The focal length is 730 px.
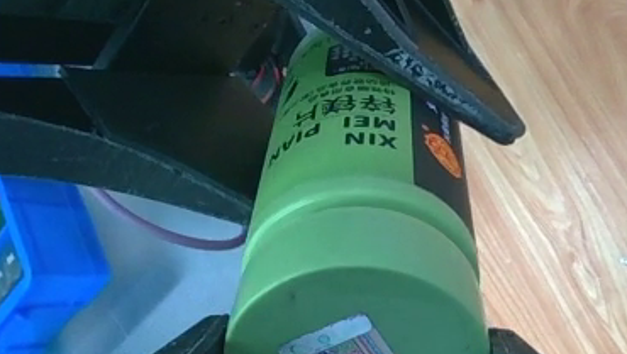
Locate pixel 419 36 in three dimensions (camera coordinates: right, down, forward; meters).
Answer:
(0.025, -0.033, 0.173)

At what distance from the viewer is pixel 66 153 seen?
0.179 meters

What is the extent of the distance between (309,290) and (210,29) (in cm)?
11.0

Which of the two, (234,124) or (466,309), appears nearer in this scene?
(466,309)

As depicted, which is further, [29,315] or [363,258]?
[29,315]

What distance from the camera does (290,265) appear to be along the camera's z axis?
0.407 ft

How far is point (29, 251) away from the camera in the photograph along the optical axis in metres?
0.655

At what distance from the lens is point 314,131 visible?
0.160m

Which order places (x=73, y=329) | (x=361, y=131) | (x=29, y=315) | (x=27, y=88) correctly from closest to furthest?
(x=361, y=131) < (x=27, y=88) < (x=29, y=315) < (x=73, y=329)

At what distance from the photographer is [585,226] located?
1.363 ft

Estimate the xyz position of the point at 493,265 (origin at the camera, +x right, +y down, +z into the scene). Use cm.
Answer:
(11.5, 5.6, 45.2)

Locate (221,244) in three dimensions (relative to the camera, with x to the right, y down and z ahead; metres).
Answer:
(-0.075, 0.057, 0.615)

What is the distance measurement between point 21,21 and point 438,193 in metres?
0.102

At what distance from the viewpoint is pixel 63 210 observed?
2.343 ft

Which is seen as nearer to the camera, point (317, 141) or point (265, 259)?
point (265, 259)

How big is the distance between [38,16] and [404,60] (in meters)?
0.081

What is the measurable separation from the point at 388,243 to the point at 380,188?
15mm

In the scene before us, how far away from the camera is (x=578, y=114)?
0.426m

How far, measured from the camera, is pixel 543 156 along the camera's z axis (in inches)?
17.25

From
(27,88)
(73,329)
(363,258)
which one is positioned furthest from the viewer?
(73,329)

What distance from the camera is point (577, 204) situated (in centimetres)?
42.0

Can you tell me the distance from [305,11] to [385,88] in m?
0.026

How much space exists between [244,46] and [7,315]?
53.9 cm
